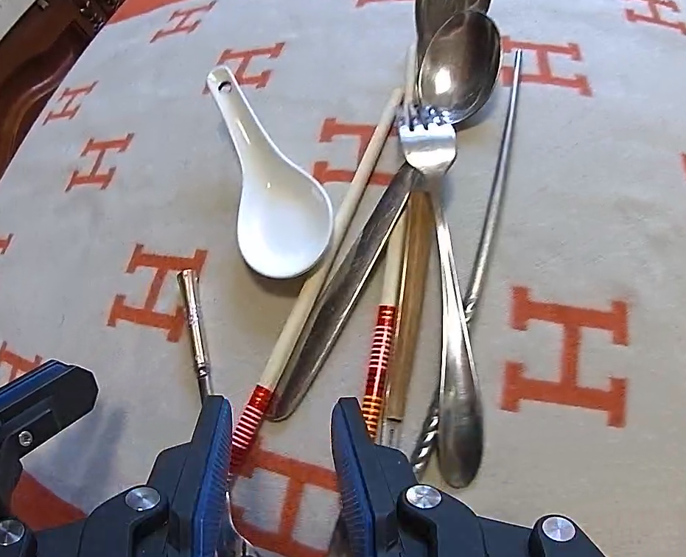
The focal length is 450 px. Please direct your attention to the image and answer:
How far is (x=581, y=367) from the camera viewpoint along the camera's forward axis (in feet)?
0.453

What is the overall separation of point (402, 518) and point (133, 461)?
5.23 inches

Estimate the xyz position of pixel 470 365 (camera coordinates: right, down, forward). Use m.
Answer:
(0.043, 0.029, 0.145)

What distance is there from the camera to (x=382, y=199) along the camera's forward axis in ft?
0.594

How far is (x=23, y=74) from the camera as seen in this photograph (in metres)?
0.395

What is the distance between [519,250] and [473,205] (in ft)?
0.087

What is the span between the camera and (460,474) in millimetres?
132

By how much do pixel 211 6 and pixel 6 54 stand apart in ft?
0.916

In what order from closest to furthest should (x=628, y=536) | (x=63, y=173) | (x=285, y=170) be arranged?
1. (x=628, y=536)
2. (x=285, y=170)
3. (x=63, y=173)

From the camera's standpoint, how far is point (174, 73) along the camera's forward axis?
0.903 ft

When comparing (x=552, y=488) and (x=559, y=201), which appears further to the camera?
(x=559, y=201)

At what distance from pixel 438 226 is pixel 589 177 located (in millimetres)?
73

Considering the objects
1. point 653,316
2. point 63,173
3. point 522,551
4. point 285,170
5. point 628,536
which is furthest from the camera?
point 63,173

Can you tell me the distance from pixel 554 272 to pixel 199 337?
141 mm

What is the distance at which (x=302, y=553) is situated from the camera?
132 mm

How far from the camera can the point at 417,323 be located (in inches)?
6.11

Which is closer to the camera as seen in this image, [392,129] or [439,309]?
[439,309]

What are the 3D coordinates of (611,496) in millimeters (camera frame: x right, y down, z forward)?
(92, 69, 116)

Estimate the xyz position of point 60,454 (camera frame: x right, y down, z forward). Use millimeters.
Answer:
(-131, 83, 169)

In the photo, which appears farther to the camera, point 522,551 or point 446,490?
point 446,490

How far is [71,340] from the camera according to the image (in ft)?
0.644

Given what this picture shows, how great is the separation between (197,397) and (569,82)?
0.226 m

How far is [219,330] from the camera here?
0.178 m
